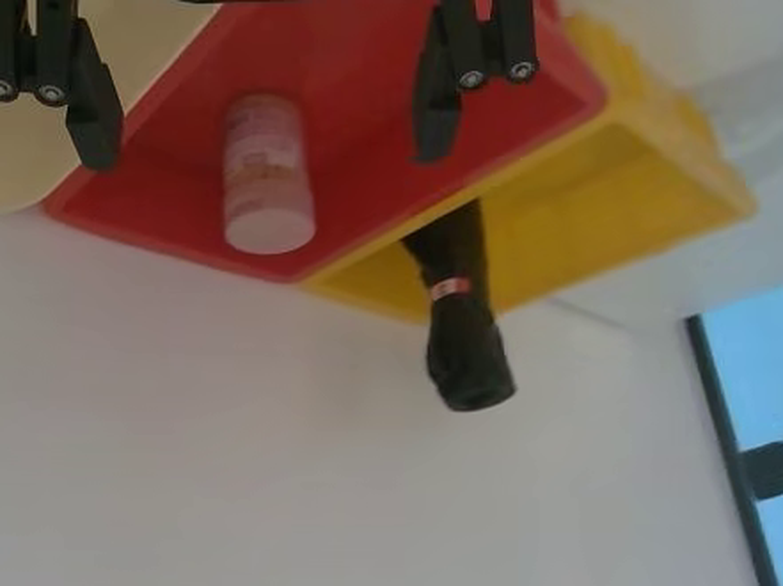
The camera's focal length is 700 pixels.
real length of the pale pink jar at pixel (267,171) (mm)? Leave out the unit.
90

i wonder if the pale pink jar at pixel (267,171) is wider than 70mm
No.

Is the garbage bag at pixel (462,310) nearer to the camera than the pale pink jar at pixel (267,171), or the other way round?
pale pink jar

